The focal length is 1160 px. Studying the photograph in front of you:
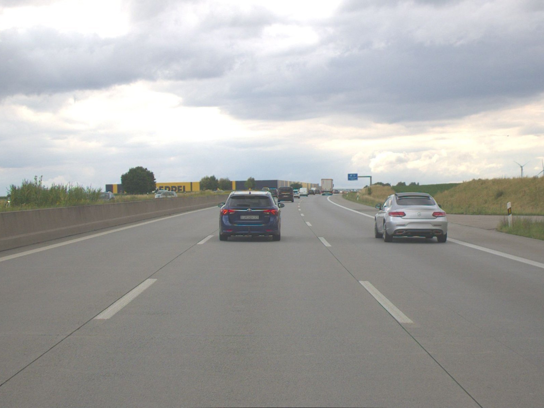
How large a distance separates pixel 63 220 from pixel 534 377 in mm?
26311

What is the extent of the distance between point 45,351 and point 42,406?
107 inches

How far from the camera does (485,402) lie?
848 centimetres

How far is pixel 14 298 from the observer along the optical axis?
16105mm

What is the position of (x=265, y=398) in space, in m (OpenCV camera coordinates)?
(-0.05, 1.42, 8.56)

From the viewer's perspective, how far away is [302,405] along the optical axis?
8.24 metres

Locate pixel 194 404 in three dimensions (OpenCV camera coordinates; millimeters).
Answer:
(-549, 1419, 8297)

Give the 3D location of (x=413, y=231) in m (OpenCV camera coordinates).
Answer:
(3.79, 0.72, 31.11)

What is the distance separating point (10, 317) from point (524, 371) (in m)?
6.55

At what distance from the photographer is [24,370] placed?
9857 mm

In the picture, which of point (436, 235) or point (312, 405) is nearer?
point (312, 405)

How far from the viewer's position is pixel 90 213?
39343 mm

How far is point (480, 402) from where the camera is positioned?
8.42 metres

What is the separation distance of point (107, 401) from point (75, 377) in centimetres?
111

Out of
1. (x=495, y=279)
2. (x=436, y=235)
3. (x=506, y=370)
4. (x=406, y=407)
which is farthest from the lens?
(x=436, y=235)

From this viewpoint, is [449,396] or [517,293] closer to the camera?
[449,396]

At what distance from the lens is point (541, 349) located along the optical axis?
448 inches

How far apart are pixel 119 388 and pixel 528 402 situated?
3.09 m

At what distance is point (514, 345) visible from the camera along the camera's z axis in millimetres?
11508

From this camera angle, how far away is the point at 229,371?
985 centimetres

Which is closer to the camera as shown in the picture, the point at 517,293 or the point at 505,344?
the point at 505,344

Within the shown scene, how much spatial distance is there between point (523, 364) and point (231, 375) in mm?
2635

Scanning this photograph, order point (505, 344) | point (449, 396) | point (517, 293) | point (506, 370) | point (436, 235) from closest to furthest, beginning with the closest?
point (449, 396) → point (506, 370) → point (505, 344) → point (517, 293) → point (436, 235)
